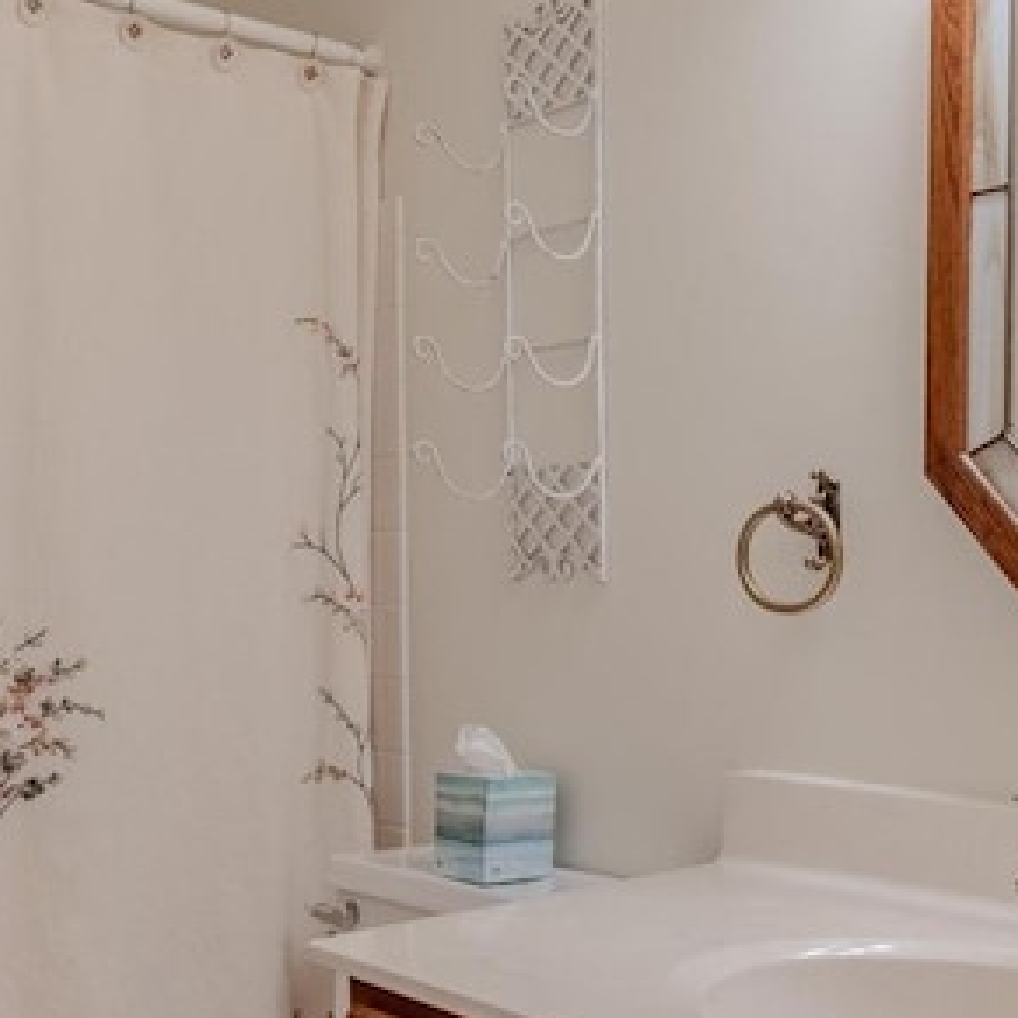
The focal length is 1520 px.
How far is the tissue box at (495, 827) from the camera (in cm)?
187.8
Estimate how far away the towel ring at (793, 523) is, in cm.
163.5
